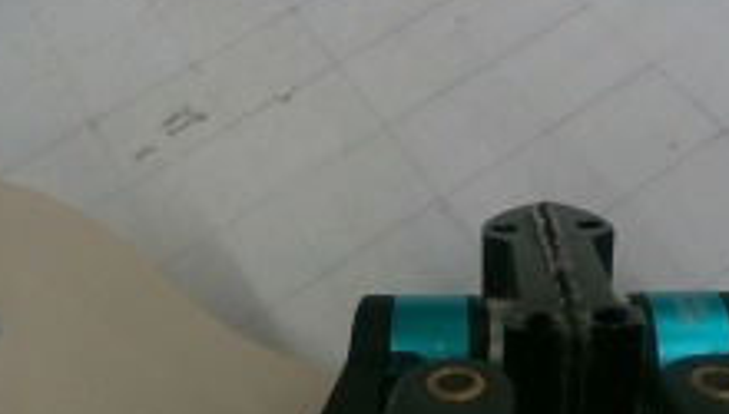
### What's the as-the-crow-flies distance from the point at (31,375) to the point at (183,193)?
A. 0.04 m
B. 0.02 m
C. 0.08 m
A. 0.04 m

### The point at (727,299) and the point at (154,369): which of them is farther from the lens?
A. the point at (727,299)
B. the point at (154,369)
B. the point at (154,369)

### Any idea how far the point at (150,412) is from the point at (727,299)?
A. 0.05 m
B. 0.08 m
B. 0.08 m

